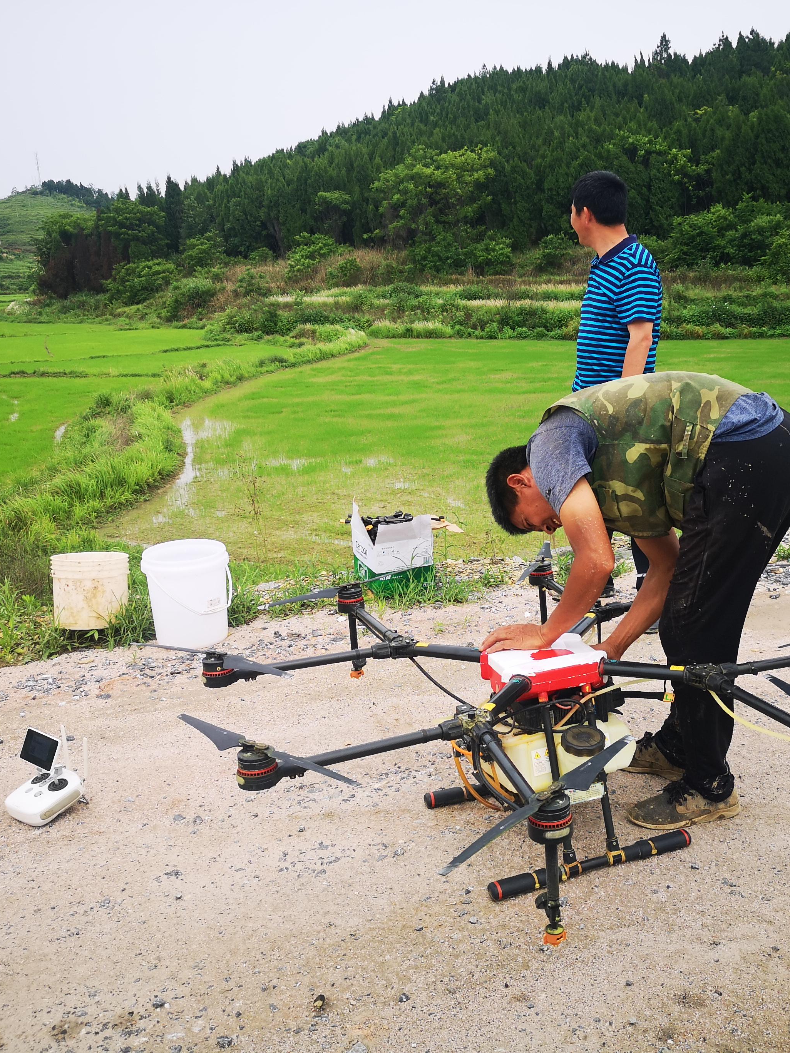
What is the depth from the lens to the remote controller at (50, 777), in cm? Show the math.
Edge pixels: (37, 729), (37, 826)
Real span across the view ≈ 35.6 cm
Span in pixels = 826 − 729 = 97 px
Focal length ≈ 850 px
Distance = focal length × real span ÷ span in pixels = 850 × 35.6 ÷ 97 = 312.0 cm
